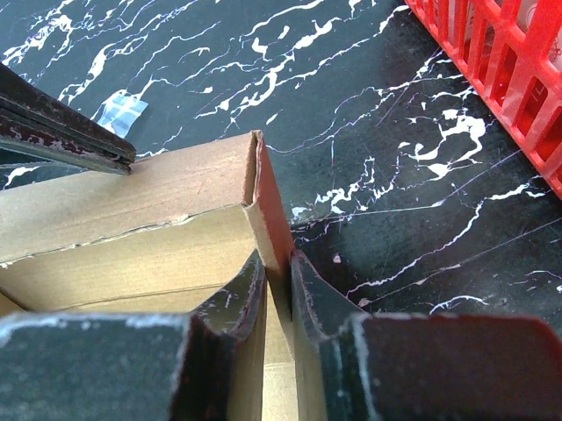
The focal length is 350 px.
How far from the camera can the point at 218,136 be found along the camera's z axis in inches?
9.31

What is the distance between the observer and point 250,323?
73 mm

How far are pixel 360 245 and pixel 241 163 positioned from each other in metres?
0.096

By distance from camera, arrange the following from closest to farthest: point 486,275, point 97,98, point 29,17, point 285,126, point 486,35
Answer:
point 486,35, point 486,275, point 285,126, point 97,98, point 29,17

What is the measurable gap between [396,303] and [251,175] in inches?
4.25

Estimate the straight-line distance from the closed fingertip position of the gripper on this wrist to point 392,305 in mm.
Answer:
69

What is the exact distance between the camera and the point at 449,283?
6.70 inches

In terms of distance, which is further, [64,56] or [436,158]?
[64,56]

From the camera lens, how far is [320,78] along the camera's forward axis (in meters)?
0.225

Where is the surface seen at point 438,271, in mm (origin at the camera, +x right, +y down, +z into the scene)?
(78, 29, 173)

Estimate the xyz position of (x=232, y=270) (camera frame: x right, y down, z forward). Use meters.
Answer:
(-0.028, 0.030, 0.185)

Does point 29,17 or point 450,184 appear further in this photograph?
point 29,17

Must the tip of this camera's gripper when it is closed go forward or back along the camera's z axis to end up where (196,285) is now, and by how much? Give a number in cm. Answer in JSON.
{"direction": "forward", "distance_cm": 3.9}

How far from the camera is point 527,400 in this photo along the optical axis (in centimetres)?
3.0

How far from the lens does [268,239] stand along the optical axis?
11.1cm

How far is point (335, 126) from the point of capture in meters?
0.212

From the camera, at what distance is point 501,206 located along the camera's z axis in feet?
0.566

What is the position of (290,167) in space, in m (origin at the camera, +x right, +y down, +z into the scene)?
(0.004, -0.029, 0.214)

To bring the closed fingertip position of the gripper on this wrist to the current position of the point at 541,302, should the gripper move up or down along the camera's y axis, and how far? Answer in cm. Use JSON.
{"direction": "down", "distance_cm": 2.1}

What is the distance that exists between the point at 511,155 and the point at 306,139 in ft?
0.369

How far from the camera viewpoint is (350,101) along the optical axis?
0.214m

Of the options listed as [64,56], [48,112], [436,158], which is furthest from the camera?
[64,56]

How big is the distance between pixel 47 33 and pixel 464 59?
0.371 m

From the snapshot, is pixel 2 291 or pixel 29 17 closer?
pixel 2 291

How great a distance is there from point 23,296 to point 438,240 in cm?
22.1

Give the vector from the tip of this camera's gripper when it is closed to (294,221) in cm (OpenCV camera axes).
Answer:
(0.8, -1.5, 5.4)

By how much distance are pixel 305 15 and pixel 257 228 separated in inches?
7.86
